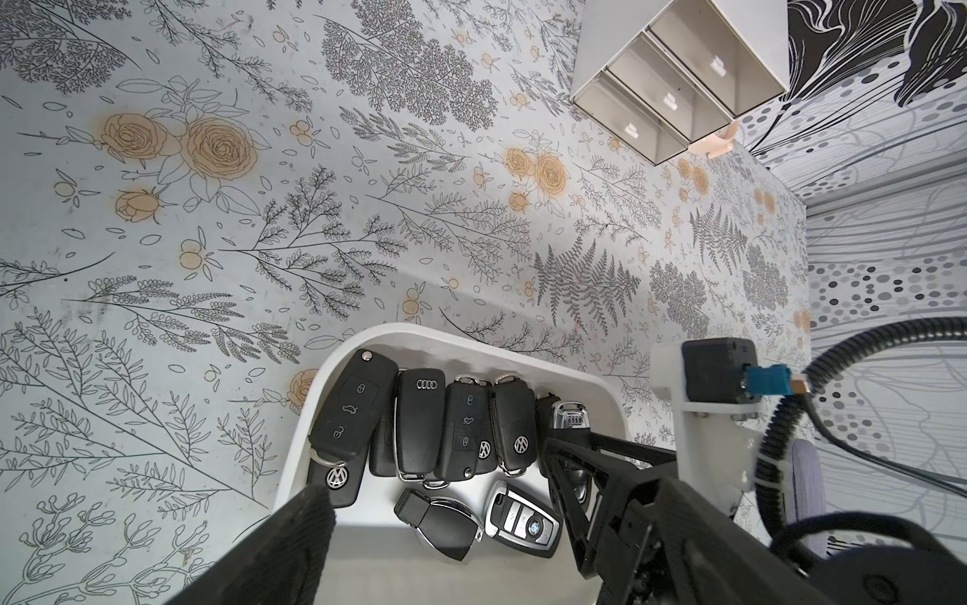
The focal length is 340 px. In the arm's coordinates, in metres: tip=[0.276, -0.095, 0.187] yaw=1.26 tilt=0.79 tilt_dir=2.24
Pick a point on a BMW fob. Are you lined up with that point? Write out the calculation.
BMW fob: at (524, 518)
Going straight down, the gripper lands at: (379, 422)
Offset right in the picture: about 0.123 m
Offset up in the picture: about -0.082 m
Picture right, in the arm's axes = (cos(yaw), sin(yaw)) = (cos(1.26), sin(1.26)) = (0.306, 0.952)
Picture up, in the arm's axes = (-sin(yaw), cos(yaw)) = (-0.952, 0.306)
Move = offset right * picture right + offset up * picture up = 0.123 * (0.306, 0.952) + (-0.082) * (-0.952, 0.306) = (0.116, 0.092) m
New position = tip + move = (0.276, -0.095) + (0.116, 0.092) = (0.392, -0.003) m
Length of the move = sqrt(0.116^2 + 0.092^2) = 0.148 m
Lined up (within 0.02 m)? 0.148 >= 0.02, so no
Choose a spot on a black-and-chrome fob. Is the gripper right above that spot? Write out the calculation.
Black-and-chrome fob: at (438, 518)
Going straight down, the gripper lands at: (379, 422)
Offset right in the picture: about 0.050 m
Offset up in the picture: about -0.069 m
Picture right, in the arm's axes = (cos(yaw), sin(yaw)) = (cos(1.26), sin(1.26)) = (0.306, 0.952)
Picture up, in the arm's axes = (-sin(yaw), cos(yaw)) = (-0.952, 0.306)
Move = offset right * picture right + offset up * picture up = 0.050 * (0.306, 0.952) + (-0.069) * (-0.952, 0.306) = (0.081, 0.026) m
New position = tip + move = (0.276, -0.095) + (0.081, 0.026) = (0.357, -0.069) m
Length of the move = sqrt(0.081^2 + 0.026^2) = 0.085 m
Lined up (within 0.02 m)? 0.085 >= 0.02, so no
